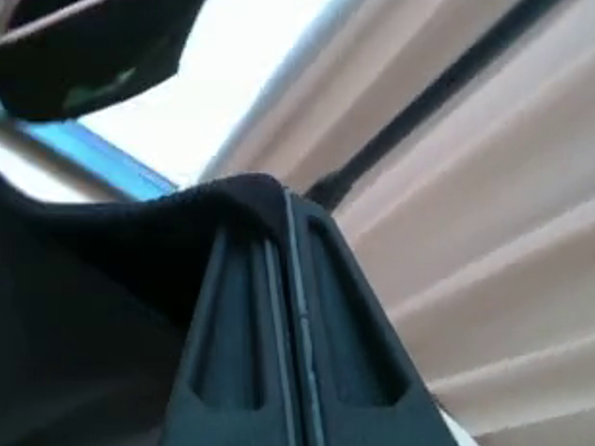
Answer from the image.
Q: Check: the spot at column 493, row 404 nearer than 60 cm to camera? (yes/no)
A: no
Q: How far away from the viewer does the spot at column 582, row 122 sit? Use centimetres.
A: 75 cm
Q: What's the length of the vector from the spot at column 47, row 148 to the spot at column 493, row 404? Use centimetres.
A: 104 cm
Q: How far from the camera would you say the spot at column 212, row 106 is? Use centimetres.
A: 123 cm
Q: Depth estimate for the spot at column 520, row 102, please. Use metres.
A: 0.77 m
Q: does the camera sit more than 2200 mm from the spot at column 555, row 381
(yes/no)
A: no
